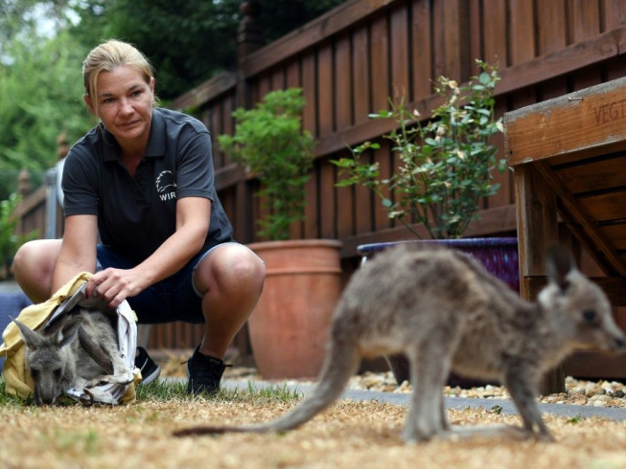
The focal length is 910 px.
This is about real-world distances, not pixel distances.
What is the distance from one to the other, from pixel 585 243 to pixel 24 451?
3255 millimetres

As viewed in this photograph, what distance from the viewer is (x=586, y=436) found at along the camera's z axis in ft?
9.48

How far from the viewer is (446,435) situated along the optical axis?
2604 mm

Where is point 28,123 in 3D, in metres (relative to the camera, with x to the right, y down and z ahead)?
(-6.40, -2.49, 20.46)

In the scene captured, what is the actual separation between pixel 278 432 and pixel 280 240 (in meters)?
4.75

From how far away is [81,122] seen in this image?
1424 centimetres

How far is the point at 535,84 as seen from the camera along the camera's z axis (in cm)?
555

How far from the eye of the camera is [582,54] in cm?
515

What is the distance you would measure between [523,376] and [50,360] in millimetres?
2152

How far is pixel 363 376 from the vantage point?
668cm

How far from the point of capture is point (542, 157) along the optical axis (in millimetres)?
4192

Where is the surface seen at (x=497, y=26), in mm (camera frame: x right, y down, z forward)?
(1186, -1344, 5896)

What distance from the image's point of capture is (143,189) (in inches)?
183

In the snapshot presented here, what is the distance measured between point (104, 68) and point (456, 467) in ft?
9.41

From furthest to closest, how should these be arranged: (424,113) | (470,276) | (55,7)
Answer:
(55,7), (424,113), (470,276)

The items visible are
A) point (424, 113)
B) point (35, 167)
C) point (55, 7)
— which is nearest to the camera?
point (424, 113)

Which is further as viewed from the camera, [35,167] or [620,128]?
[35,167]

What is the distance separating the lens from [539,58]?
5.46 meters

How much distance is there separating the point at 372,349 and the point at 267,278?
12.9 ft

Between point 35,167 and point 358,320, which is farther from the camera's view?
point 35,167

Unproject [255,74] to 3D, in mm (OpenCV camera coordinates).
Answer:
(-523, -1459, 8292)

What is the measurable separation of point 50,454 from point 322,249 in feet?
14.3

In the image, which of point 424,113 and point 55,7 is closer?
point 424,113
